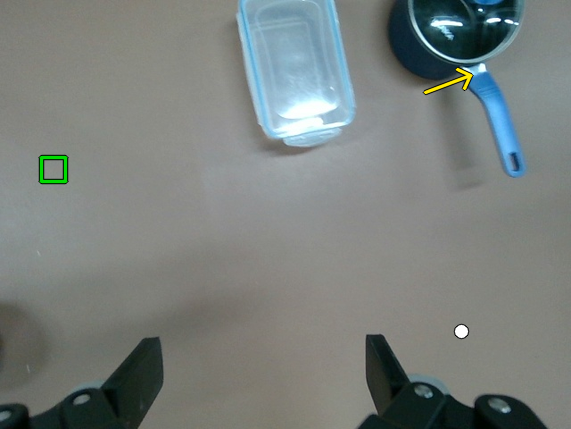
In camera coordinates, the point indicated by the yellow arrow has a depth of 504 mm.
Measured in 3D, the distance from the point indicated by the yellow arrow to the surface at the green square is 630 mm.
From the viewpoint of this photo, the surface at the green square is 508 mm away.
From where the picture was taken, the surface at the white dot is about 591 mm away.
